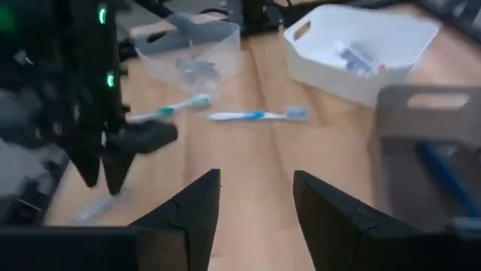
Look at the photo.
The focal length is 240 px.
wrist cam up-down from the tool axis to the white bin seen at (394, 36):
Up 7.0 cm
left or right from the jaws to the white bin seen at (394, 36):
Right
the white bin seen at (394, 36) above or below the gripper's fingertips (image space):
Above
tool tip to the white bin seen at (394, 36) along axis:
33.4 cm
